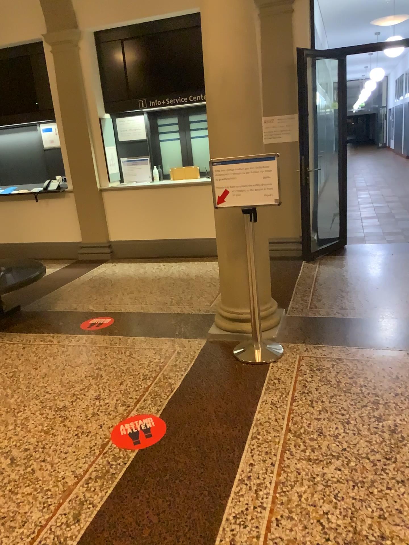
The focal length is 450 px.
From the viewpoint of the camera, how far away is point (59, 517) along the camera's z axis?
1.91m

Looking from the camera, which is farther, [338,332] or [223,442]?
[338,332]

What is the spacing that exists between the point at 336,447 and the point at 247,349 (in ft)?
3.62

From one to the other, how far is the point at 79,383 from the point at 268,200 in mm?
1723

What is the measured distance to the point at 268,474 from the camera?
6.68 feet

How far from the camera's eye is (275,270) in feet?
16.2

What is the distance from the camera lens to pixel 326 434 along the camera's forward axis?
2.27m

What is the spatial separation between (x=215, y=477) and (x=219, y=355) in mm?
1212

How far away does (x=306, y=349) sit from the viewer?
3.18 m

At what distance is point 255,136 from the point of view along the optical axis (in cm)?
310

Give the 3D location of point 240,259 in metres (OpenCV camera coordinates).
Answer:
(0.27, -0.05, 3.31)

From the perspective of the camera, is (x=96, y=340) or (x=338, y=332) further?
(x=96, y=340)

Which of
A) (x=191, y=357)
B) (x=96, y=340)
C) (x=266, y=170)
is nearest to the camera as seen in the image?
(x=266, y=170)

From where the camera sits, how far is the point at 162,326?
3.85m

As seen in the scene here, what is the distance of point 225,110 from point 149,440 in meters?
2.14

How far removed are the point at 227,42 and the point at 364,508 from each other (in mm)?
2745

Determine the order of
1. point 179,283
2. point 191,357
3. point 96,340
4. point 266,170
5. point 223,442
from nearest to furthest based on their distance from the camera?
point 223,442 → point 266,170 → point 191,357 → point 96,340 → point 179,283

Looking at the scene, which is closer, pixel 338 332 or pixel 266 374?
pixel 266 374

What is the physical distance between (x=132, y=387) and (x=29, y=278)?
183 centimetres

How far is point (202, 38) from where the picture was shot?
3.02 m

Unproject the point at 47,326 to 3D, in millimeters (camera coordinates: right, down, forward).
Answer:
(-1415, 535, 4086)

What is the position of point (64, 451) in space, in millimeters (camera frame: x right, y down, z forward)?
(-717, 950, 2324)

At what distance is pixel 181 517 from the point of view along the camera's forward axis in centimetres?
185
